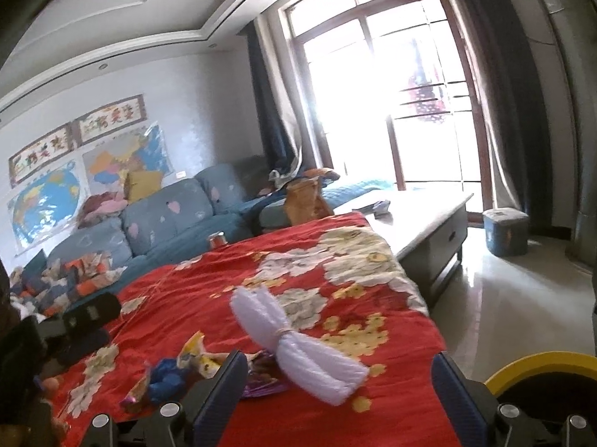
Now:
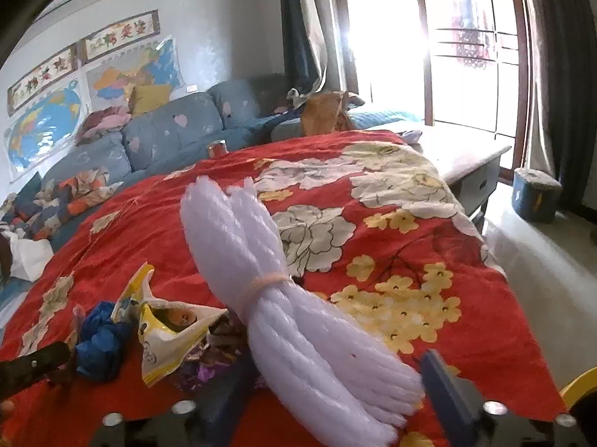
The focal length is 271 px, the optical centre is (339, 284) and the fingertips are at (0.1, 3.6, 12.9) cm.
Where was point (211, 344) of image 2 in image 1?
[252, 370]
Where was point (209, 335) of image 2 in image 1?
[251, 365]
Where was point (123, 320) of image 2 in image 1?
[185, 367]
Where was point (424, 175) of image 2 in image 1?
[375, 253]
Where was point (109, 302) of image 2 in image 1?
[170, 358]
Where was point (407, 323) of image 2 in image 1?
[357, 348]
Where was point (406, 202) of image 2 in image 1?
[359, 277]
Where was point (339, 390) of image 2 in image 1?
[322, 370]
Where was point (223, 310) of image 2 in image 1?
[255, 353]
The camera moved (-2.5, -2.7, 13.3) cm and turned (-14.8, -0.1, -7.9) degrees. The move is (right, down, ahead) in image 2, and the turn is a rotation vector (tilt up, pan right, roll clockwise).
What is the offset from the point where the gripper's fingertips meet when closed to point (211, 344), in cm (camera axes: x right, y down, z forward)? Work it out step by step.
In image 1: (252, 370)
Lens distortion: too large to triangulate
Depth ~ 13.5 cm
Right of the camera ~ -7.1 cm
Down from the camera ~ 3.3 cm
From the fingertips = (right, down, depth) - fingertips = (-7.1, 3.3, 13.5) - (0.1, 3.6, 12.9) = (-7.2, -0.3, 0.6) cm
Between the fingers? no
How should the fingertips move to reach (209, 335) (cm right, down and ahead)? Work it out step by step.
In image 1: (251, 365)
Lens distortion: too large to triangulate
Depth ~ 13.5 cm
Right of the camera ~ -7.2 cm
Down from the camera ~ 2.8 cm
From the fingertips = (right, down, depth) - fingertips = (-7.2, 2.8, 13.5) - (0.1, 3.6, 12.9) = (-7.3, -0.8, 0.6) cm
Between the fingers? no
